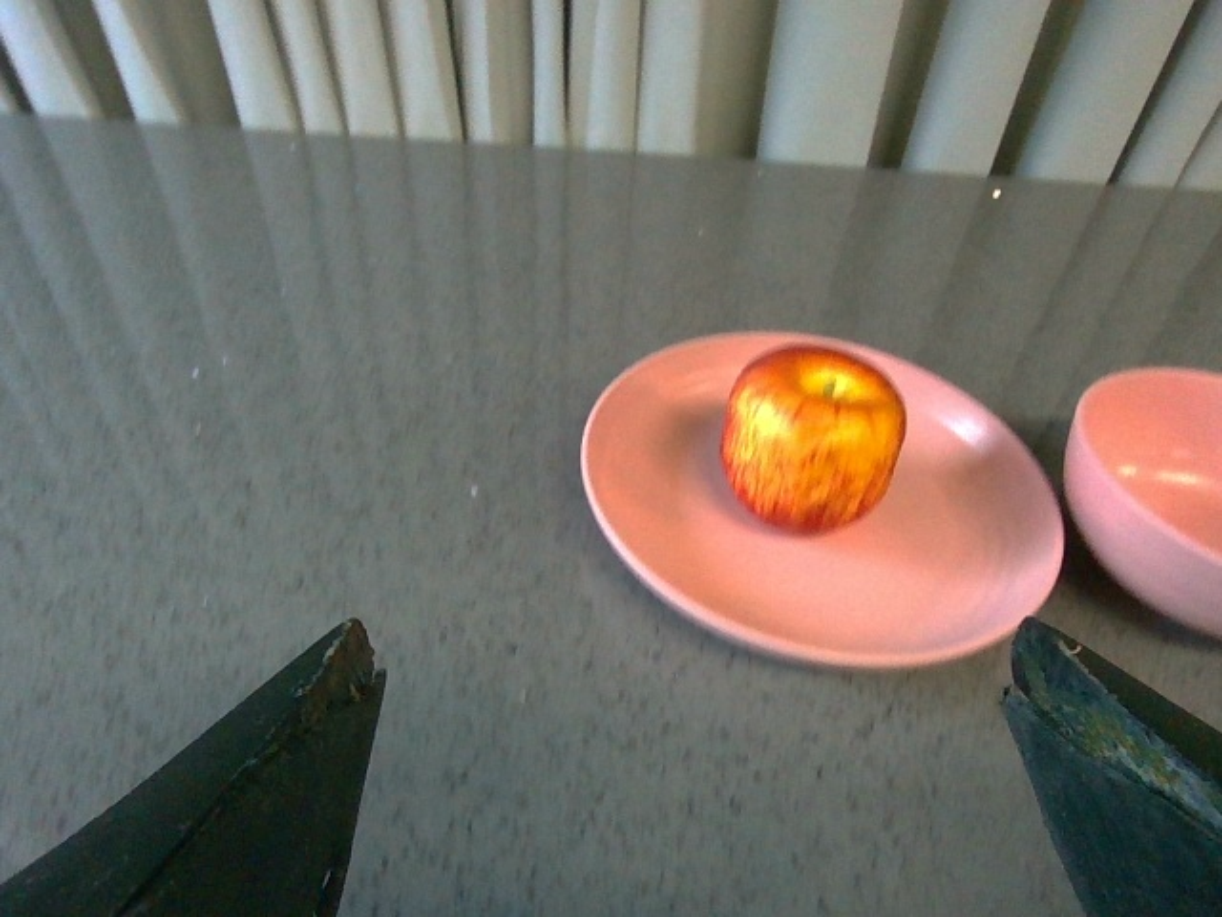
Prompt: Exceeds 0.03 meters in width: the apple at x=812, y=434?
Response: yes

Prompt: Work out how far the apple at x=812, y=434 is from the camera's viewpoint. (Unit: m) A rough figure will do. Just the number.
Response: 0.27

